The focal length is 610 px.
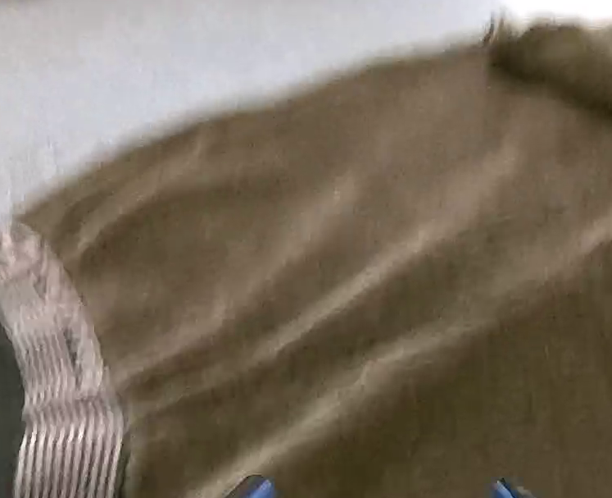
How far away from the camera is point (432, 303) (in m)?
0.248

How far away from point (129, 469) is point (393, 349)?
11.4cm

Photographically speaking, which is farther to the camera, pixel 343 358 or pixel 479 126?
pixel 479 126

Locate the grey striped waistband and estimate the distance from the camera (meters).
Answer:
[53, 351], 0.253 meters

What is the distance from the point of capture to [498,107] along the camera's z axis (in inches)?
15.78

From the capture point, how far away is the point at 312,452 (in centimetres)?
21.5

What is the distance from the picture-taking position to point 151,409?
231mm

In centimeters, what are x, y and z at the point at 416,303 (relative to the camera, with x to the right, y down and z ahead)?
(4.5, 2.2, 24.8)

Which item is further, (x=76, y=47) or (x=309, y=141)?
(x=76, y=47)

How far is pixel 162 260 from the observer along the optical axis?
295 mm

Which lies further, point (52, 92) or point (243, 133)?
point (52, 92)

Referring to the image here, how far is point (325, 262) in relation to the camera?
291 mm

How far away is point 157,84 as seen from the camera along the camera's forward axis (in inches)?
18.49

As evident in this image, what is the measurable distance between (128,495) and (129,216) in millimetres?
150

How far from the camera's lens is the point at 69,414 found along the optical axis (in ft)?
0.743

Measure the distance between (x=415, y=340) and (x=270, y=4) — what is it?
450mm

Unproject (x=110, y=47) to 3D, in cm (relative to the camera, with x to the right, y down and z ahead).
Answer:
(-18.8, -19.4, 54.0)

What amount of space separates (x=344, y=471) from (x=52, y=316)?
15.3 centimetres
